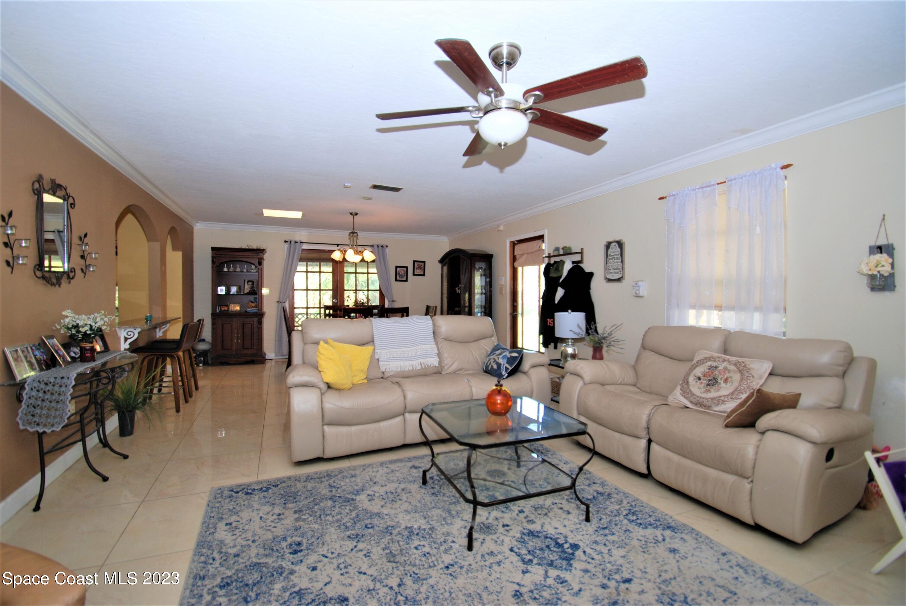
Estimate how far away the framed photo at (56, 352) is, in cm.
246.4
